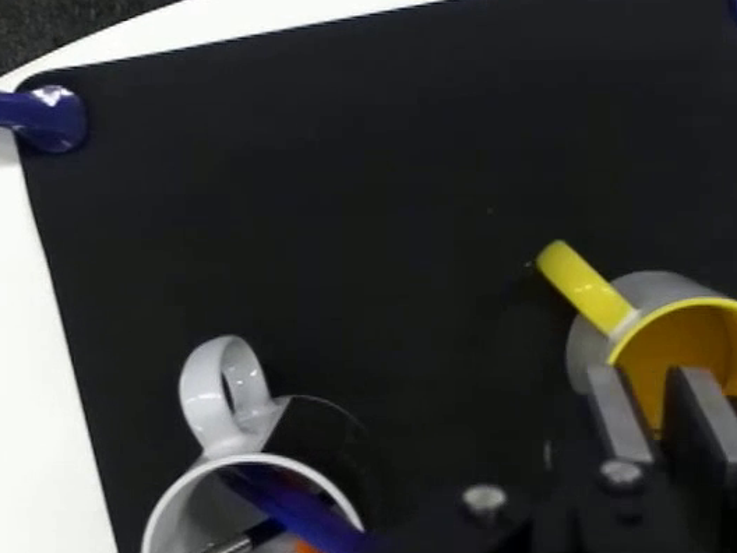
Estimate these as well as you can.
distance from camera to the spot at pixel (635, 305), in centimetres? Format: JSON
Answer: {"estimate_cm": 38.0}
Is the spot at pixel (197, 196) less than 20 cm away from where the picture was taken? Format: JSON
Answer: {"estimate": false}
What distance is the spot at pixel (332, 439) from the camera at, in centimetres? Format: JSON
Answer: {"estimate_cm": 41.5}
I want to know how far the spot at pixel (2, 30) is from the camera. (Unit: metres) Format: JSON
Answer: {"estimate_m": 1.202}
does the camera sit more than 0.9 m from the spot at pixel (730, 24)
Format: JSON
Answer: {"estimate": false}
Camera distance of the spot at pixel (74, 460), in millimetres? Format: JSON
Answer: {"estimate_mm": 480}
